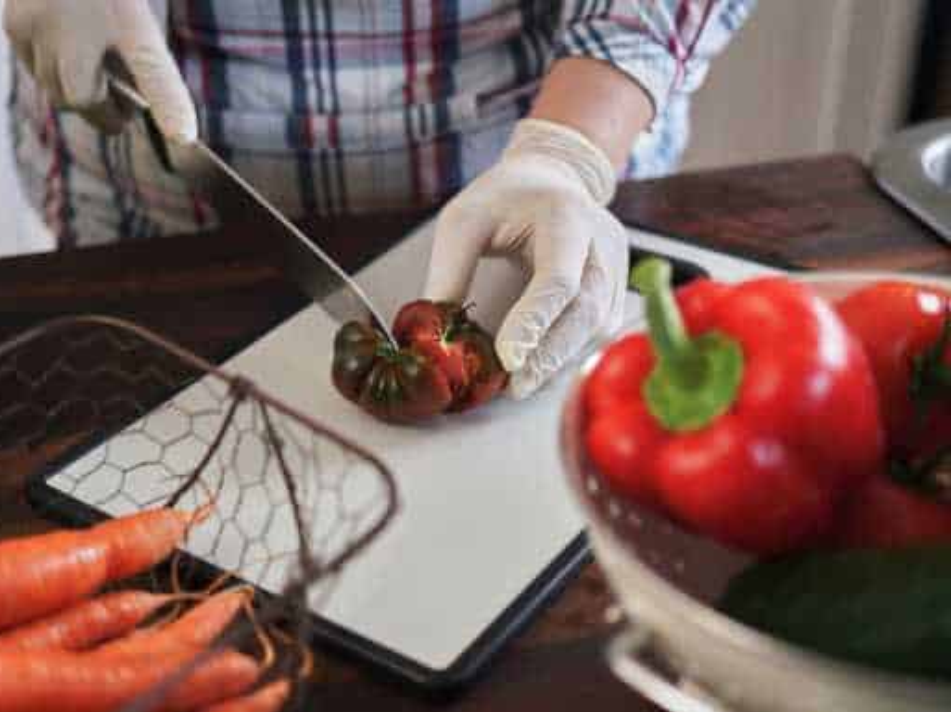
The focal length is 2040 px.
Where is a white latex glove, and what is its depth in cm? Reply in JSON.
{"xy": [547, 249], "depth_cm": 103.0}
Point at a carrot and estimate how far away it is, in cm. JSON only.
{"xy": [88, 622], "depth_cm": 83.7}
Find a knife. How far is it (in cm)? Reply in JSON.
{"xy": [267, 219], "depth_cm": 104.3}
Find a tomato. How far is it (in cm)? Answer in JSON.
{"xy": [418, 364], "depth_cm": 97.4}
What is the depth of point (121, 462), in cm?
97.2
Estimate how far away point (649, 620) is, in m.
0.722
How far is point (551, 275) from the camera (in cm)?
101.1
